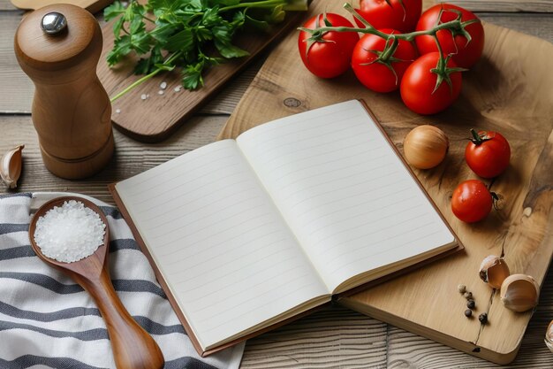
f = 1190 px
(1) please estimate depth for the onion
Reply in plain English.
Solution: In this image, the depth of the onion is roughly 1093 millimetres.
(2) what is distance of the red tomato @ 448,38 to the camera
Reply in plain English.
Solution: The camera sees the red tomato @ 448,38 at a depth of 1135 millimetres.
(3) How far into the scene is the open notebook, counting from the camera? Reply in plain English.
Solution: The camera sees the open notebook at a depth of 1072 millimetres.
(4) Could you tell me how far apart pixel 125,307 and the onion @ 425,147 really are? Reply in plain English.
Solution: Between pixel 125,307 and the onion @ 425,147, the distance is 308 millimetres.
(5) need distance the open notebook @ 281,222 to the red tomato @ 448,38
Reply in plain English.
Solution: The red tomato @ 448,38 lies at a distance from the open notebook @ 281,222 of about 244 millimetres.
